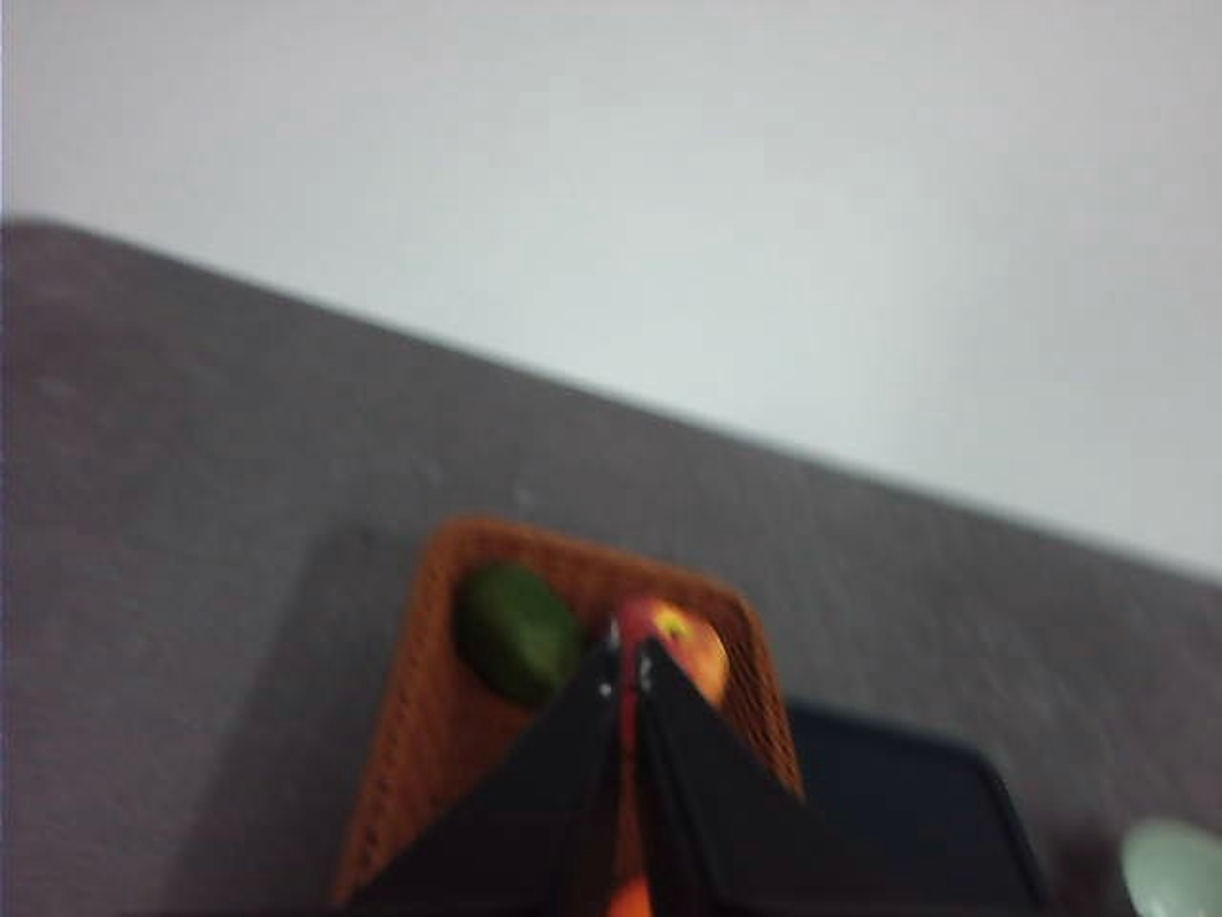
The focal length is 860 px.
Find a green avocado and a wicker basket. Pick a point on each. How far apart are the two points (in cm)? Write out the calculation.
Green avocado: pixel (520, 635), depth: about 43.4 cm
Wicker basket: pixel (426, 759), depth: about 38.3 cm
Gap across the image: about 5.6 cm
Depth gap = 43.4 - 38.3 = 5.1 cm
Straight-line distance = sqrt(gap across the image^2 + depth gap^2) = sqrt(5.6^2 + 5.1^2) = 7.6 cm
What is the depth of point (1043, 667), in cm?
70.5
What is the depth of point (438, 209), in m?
0.71
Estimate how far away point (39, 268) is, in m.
0.64
